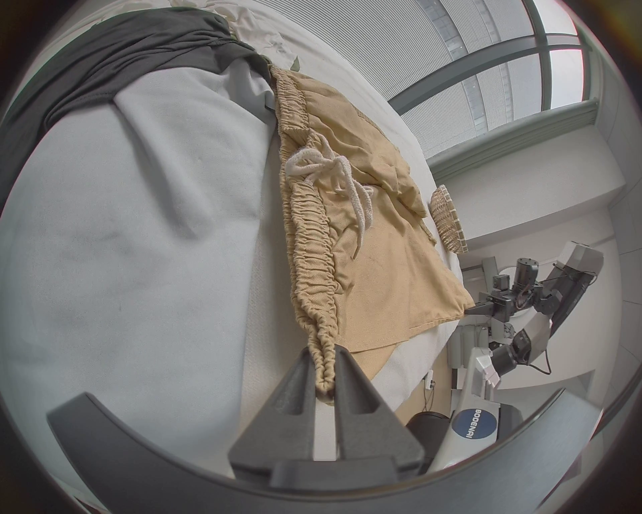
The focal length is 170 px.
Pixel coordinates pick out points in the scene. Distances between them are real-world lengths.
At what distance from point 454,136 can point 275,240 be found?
200.2 cm

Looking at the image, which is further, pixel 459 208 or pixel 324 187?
pixel 459 208

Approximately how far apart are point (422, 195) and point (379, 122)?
279 millimetres

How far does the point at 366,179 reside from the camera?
0.640ft

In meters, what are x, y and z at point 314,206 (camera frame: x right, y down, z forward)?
(-0.004, -0.035, 0.118)

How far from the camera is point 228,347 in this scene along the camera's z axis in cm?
7.7

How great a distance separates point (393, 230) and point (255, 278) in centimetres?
21.6

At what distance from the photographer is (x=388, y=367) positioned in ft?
0.63

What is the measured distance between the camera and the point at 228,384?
6.8 centimetres

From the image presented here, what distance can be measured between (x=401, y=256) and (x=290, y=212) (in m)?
0.20

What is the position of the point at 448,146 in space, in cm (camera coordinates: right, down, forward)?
(126.0, -109.8, 128.3)

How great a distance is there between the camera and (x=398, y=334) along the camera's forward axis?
19.6 cm

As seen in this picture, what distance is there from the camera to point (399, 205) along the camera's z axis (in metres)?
0.30

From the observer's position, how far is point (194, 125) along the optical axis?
0.257ft

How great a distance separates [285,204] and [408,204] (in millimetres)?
282

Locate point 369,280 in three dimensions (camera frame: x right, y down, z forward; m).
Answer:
(0.051, 0.025, 0.178)

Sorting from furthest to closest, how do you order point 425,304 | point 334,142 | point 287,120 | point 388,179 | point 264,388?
1. point 425,304
2. point 388,179
3. point 334,142
4. point 287,120
5. point 264,388

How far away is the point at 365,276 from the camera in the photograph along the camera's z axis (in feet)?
0.57

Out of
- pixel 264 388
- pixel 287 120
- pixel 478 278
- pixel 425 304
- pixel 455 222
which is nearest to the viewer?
pixel 264 388

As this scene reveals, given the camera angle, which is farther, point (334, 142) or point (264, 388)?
point (334, 142)

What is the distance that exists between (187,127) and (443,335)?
61.4 cm

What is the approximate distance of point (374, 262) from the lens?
0.624ft

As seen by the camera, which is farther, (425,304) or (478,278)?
(478,278)
